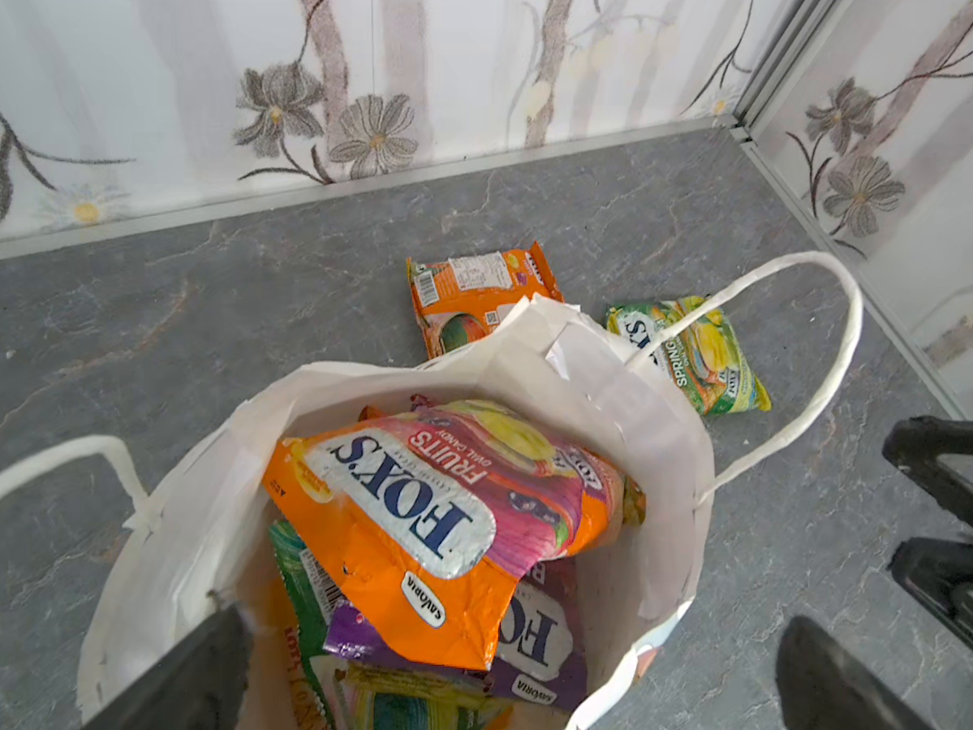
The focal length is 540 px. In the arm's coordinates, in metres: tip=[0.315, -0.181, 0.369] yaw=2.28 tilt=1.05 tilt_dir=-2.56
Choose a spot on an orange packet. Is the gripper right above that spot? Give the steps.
Orange packet: pixel (480, 297)
Going straight down, the gripper lands at: (414, 680)
Gap right in the image ≈ 0.049 m
Gap up in the image ≈ 0.302 m
Image right, in the arm's axes = (cos(yaw), sin(yaw)) = (cos(2.28), sin(2.28)) = (-0.651, 0.759)
Image up, in the arm's axes = (-sin(yaw), cos(yaw)) = (-0.759, -0.651)
Move = gap right * image right + gap up * image up = 0.049 * (-0.651, 0.759) + 0.302 * (-0.759, -0.651) = (-0.261, -0.159) m
New position = tip + move = (0.315, -0.181) + (-0.261, -0.159) = (0.054, -0.340) m
Distance to move = sqrt((-0.261)^2 + (-0.159)^2) = 0.306 m
Lined up (within 0.02 m)? 0.306 >= 0.02, so no
